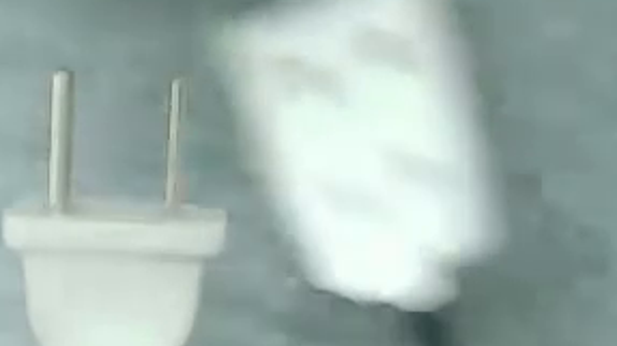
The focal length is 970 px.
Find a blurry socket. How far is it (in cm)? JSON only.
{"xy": [360, 138], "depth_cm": 15.4}
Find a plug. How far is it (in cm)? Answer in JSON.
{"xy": [115, 276], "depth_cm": 11.4}
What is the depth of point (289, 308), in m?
0.188
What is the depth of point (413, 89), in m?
0.151
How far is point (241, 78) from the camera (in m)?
0.169
